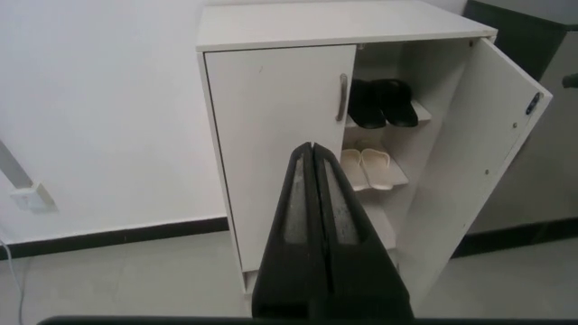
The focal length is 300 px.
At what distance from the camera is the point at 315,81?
1.275 feet

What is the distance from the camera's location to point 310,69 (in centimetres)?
37.6

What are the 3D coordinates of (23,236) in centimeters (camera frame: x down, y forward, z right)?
(18.0, 74.8, -66.3)

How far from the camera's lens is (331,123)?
1.432ft

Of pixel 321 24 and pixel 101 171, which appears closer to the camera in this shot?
pixel 321 24

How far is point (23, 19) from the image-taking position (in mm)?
475

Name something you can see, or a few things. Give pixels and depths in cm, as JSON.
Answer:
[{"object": "white shoe cabinet", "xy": [342, 37], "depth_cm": 35.9}]

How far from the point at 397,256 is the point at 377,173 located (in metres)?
0.23

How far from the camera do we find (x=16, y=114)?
561 mm

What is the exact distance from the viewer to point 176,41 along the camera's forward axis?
0.53 meters

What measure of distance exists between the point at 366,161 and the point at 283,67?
0.36m

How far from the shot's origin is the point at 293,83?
0.38 meters

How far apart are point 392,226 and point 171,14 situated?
0.65m

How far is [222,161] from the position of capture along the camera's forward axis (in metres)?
0.43

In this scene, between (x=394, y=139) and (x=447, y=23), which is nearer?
(x=447, y=23)

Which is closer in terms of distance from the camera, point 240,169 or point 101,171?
point 240,169

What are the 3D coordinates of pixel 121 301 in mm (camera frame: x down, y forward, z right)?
(326, 712, -399)

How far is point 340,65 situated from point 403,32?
0.09 m
